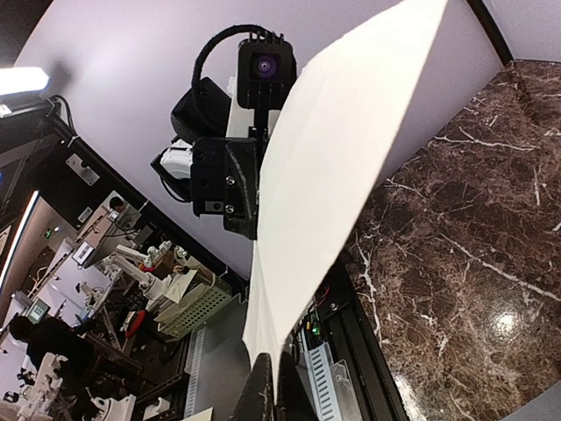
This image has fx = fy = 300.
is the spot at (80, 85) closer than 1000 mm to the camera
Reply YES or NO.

YES.

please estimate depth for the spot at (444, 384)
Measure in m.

0.278 m.

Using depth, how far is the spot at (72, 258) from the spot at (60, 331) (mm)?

1717 mm.

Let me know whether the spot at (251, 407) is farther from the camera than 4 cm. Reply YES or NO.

YES.

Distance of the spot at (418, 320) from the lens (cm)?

37.5 cm.

